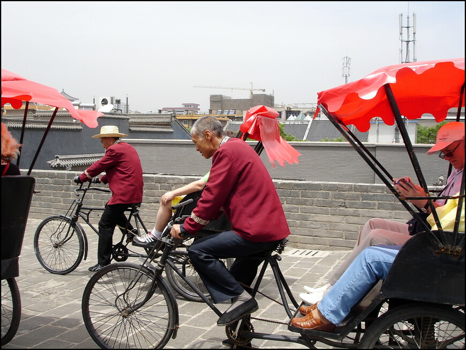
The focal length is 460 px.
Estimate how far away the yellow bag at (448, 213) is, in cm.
310.7
